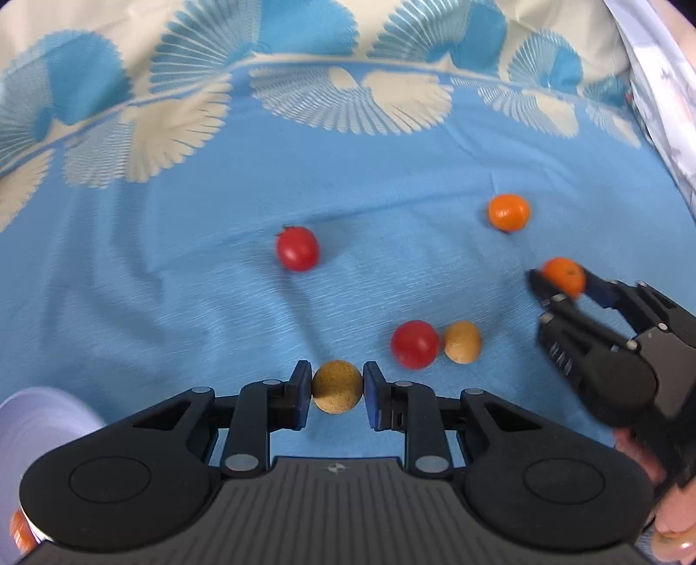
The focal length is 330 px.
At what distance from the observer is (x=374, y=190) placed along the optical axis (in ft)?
0.881

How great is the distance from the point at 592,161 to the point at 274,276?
18.71 inches

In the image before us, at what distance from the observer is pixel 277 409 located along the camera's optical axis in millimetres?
95

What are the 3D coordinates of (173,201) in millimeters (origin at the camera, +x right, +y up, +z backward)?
(-147, 79, -253)

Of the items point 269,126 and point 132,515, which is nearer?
point 132,515

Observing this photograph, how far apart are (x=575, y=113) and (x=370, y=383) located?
642 mm

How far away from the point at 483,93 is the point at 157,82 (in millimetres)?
457

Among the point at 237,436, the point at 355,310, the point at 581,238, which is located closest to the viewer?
the point at 237,436

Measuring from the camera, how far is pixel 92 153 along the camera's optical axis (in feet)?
0.912

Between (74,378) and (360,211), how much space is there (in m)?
0.260

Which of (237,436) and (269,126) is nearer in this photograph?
(237,436)

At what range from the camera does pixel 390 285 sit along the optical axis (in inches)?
8.86

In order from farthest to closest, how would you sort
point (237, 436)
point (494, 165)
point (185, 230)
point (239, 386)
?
point (494, 165)
point (185, 230)
point (239, 386)
point (237, 436)

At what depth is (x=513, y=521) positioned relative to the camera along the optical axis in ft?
0.130

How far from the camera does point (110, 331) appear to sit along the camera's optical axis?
7.58 inches

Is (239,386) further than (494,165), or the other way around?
(494,165)

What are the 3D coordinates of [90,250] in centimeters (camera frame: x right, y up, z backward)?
(-21.6, 3.5, -21.9)

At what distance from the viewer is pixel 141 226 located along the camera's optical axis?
0.780 ft

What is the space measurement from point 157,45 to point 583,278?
49.7 centimetres

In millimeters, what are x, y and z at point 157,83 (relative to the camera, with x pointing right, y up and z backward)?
(-231, 264, -301)

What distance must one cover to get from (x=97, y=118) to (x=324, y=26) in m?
0.318

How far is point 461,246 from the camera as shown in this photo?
24.6 cm

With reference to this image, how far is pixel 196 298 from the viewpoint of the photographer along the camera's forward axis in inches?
8.35
